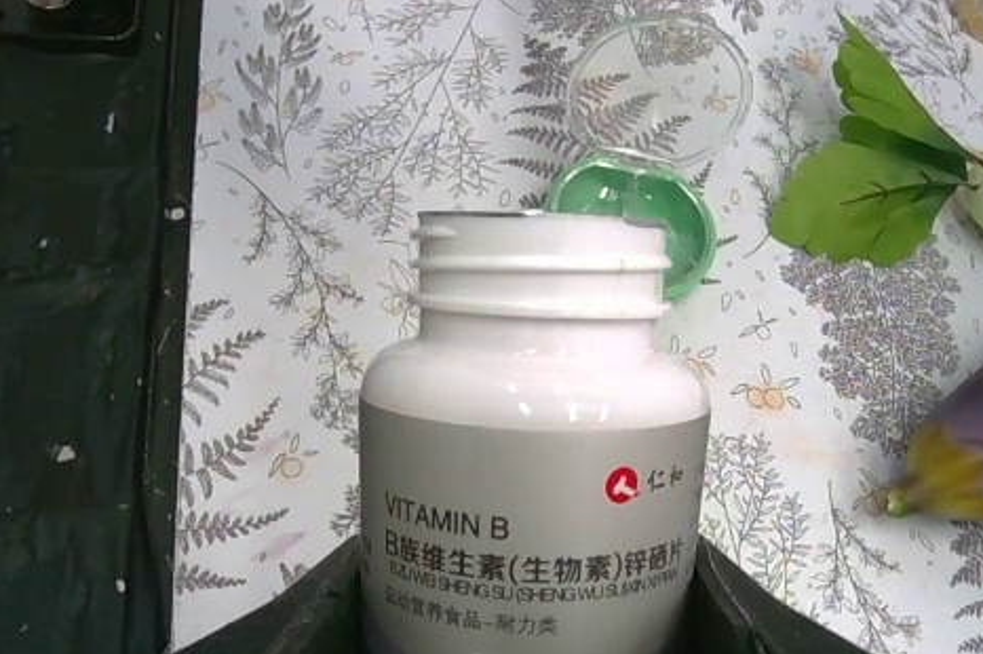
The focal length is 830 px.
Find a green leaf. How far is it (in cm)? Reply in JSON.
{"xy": [853, 203], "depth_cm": 38.3}
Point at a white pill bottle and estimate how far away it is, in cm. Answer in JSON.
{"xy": [532, 437], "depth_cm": 9.8}
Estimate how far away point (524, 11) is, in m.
0.407
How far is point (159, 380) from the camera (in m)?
0.299
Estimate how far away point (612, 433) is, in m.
0.099
